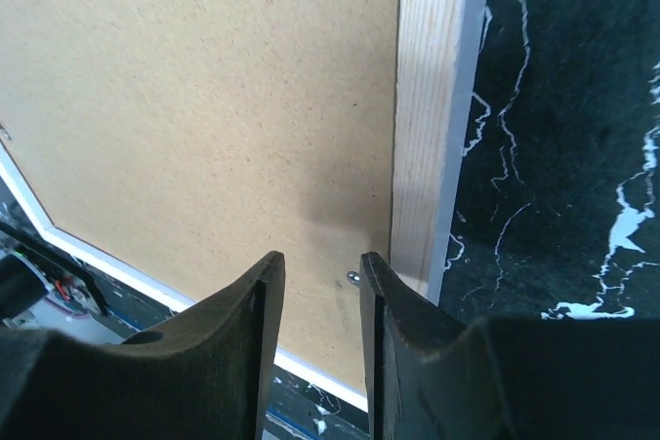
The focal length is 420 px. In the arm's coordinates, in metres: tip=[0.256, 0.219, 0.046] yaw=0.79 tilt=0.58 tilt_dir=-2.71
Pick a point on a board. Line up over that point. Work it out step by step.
Board: pixel (186, 91)
Where the gripper would land: (348, 227)
Gap right in the image ≈ -0.074 m
Gap up in the image ≈ 0.039 m
Image right, in the arm's axes = (cos(yaw), sin(yaw)) = (cos(0.79), sin(0.79)) = (0.704, 0.710)
Image up, in the arm's axes = (-sin(yaw), cos(yaw)) = (-0.710, 0.704)
Move = gap right × image right + gap up × image up = -0.074 × (0.704, 0.710) + 0.039 × (-0.710, 0.704) = (-0.080, -0.025) m
New position = tip + move = (0.256, 0.219) + (-0.080, -0.025) = (0.176, 0.194) m
Distance to move = √((-0.080)² + (-0.025)²) = 0.084 m
Lined up before moving (within 0.02 m)? 0.084 ≥ 0.02, so no
